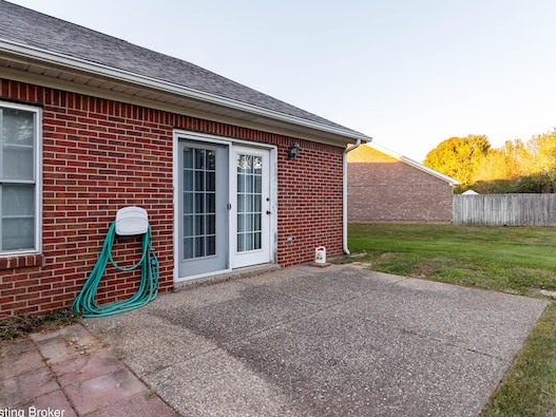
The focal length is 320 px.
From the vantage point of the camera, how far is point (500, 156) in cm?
3013

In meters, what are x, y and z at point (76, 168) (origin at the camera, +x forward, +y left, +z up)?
(3.72, 2.30, 0.46)

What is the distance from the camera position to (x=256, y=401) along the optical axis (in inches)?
79.1

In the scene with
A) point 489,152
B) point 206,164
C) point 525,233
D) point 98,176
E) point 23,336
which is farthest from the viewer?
point 489,152

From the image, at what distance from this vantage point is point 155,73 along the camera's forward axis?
14.3ft

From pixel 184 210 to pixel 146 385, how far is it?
2.90 metres

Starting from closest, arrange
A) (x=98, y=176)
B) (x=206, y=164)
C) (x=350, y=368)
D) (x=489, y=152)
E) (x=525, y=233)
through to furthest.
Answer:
(x=350, y=368), (x=98, y=176), (x=206, y=164), (x=525, y=233), (x=489, y=152)

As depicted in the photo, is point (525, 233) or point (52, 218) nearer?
point (52, 218)

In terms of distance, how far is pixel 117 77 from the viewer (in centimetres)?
364

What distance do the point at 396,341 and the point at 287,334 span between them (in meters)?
0.99

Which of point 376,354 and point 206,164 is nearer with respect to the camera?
point 376,354

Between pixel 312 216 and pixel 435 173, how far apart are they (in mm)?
14956

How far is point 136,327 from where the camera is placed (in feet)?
10.6

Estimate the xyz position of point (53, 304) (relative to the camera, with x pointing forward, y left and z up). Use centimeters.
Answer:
(355, 244, -104)

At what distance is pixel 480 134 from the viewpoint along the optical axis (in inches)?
1447

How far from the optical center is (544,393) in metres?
2.07

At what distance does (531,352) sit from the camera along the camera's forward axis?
8.68 ft

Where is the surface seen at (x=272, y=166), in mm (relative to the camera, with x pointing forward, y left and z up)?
(5965, 94, 783)

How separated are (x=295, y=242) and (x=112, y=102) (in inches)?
154

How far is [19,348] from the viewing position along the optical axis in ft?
9.14

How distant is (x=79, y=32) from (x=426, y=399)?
6850mm

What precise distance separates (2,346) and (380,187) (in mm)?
19569

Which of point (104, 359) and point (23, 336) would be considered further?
point (23, 336)
